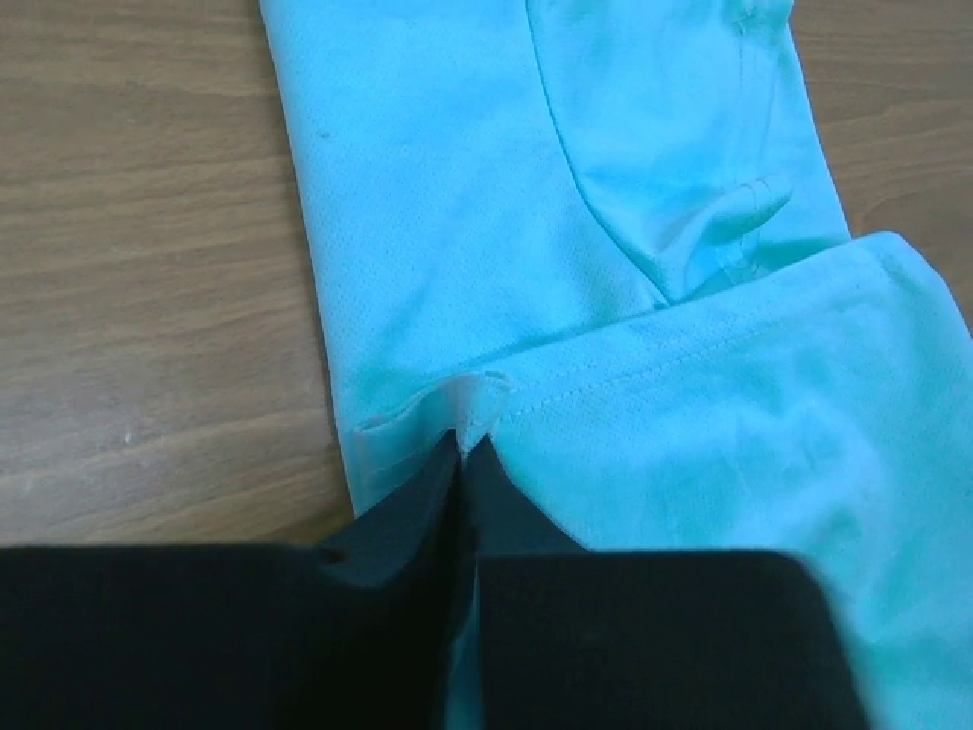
For alignment with the shirt at column 608, row 228, the direction of travel is right.
